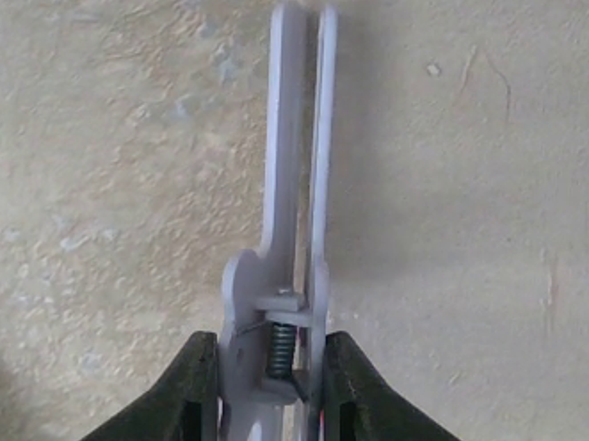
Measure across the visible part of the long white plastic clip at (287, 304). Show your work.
Real span ≈ 2.2 cm
Edges: (225, 301), (328, 307)
Span in pixels = √((328 − 225)² + (307 − 301)²) = 103 px
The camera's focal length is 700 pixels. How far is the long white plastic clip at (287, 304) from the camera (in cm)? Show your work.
Distance = focal length × real span / span in pixels = 700 × 2.2 / 103 = 15.0 cm
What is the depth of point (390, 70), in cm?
17.2
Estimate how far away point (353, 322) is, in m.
0.193
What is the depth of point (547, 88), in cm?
17.6
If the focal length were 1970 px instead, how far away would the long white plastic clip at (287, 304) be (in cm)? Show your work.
Distance = focal length × real span / span in pixels = 1970 × 2.2 / 103 = 42.1 cm
